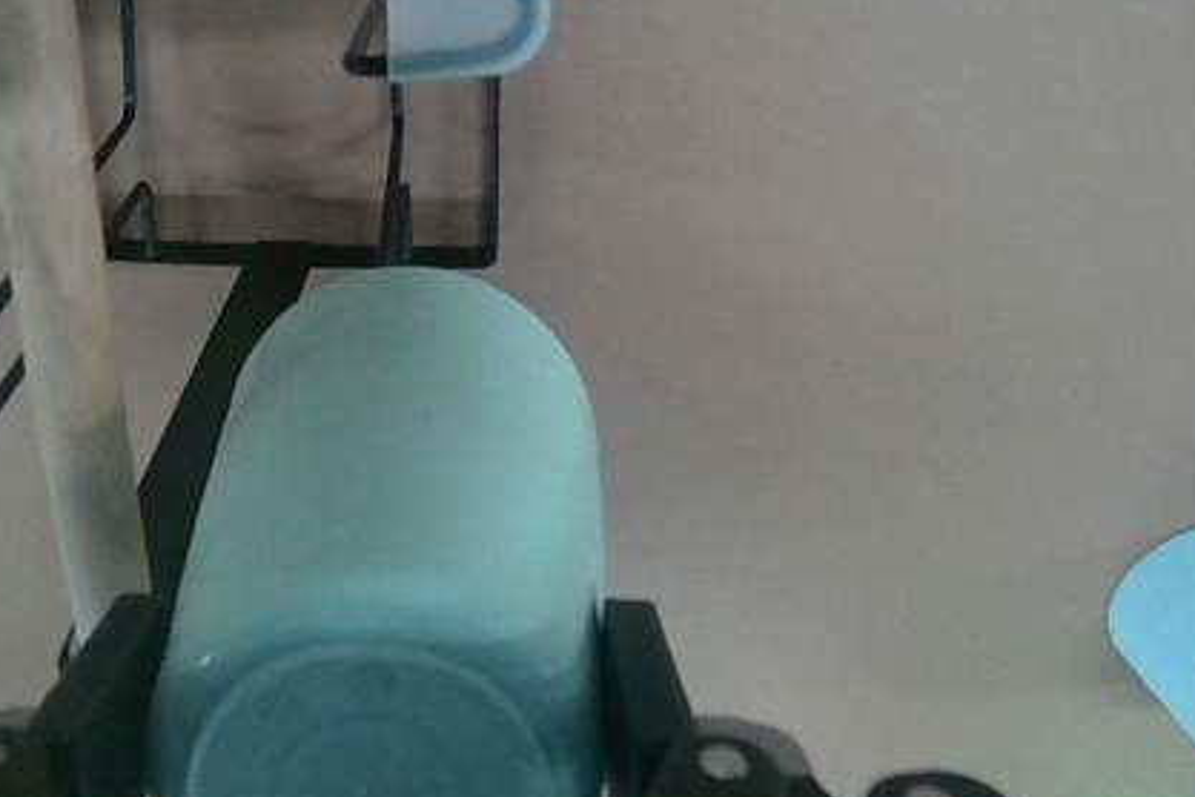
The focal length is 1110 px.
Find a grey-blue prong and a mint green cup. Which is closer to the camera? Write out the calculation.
Grey-blue prong: pixel (468, 10), depth ≈ 16.3 cm
Mint green cup: pixel (388, 560), depth ≈ 13.0 cm
Compare the depths: 13.0 < 16.3
Closer: mint green cup
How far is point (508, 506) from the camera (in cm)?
14.5
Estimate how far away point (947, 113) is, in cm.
32.3
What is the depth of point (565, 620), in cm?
13.5
